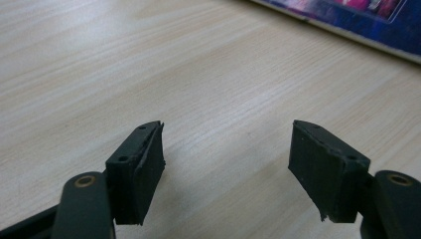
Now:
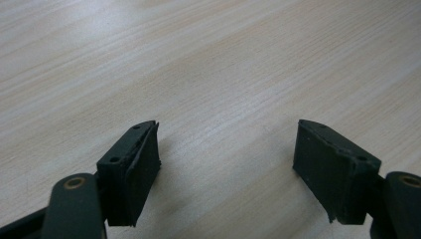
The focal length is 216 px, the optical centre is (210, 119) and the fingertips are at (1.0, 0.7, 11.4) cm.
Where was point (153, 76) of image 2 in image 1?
[145, 84]
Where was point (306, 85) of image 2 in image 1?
[287, 96]
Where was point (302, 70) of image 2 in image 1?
[284, 82]
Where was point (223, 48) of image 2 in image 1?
[213, 59]
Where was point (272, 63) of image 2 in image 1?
[257, 75]
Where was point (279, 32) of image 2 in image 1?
[264, 46]
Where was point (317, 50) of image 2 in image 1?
[298, 64]
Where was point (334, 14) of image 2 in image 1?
[313, 32]
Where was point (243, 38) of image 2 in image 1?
[231, 50]
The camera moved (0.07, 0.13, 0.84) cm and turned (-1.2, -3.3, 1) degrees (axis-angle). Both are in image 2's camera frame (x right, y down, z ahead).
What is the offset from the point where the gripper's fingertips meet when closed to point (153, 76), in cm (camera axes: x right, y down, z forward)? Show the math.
In image 1: (145, 84)
Lens distortion: small
With the camera's turn undone = (145, 84) rotated by (1.2, 3.3, -1) degrees = (158, 81)
Shift in x = 158 - 153 = 5 px, too small to triangulate
Depth ≈ 12.6 cm
Right of the camera = (x - centre x) × depth / focal length = (153 - 210) × 12.6 / 216 = -3.3 cm
Down from the camera = (y - centre y) × depth / focal length = (76 - 119) × 12.6 / 216 = -2.5 cm
From the fingertips = (right, down, depth) - fingertips = (-3.3, -2.5, 12.6) - (1.0, 0.7, 11.4) = (-4.3, -3.2, 1.2) cm
Is that point where the fingertips would close? no
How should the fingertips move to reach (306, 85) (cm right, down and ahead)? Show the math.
In image 1: (287, 96)
Lens distortion: small
With the camera's turn undone = (287, 96) rotated by (1.2, 3.3, -1) degrees = (301, 89)
Shift in x = 301 - 306 = -5 px, too small to triangulate
Depth ≈ 12.5 cm
Right of the camera = (x - centre x) × depth / focal length = (306 - 210) × 12.5 / 216 = 5.6 cm
Down from the camera = (y - centre y) × depth / focal length = (85 - 119) × 12.5 / 216 = -2.0 cm
From the fingertips = (right, down, depth) - fingertips = (5.6, -2.0, 12.5) - (1.0, 0.7, 11.4) = (4.6, -2.7, 1.1) cm
Is that point where the fingertips would close? no
